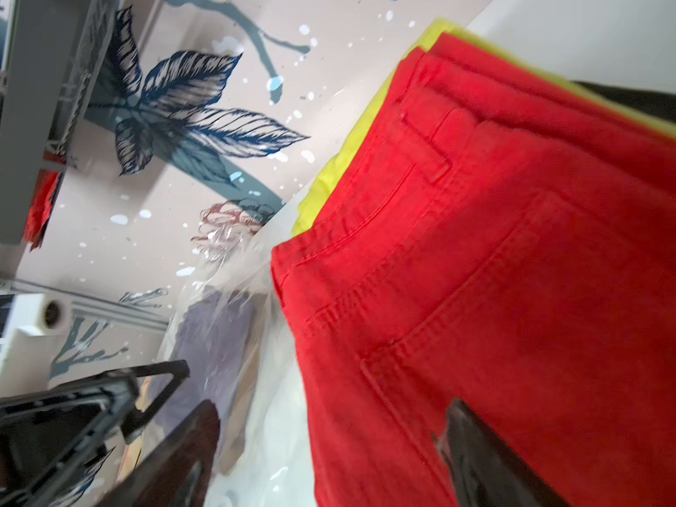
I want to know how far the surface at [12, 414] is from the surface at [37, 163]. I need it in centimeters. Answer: 30.6 cm
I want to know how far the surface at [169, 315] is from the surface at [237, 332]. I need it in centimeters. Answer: 61.0 cm
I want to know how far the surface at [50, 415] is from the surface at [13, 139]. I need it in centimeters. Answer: 30.0 cm
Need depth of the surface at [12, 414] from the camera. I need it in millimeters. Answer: 160 mm
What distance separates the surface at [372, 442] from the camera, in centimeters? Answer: 13.3 cm
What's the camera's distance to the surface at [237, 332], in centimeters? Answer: 45.9 cm
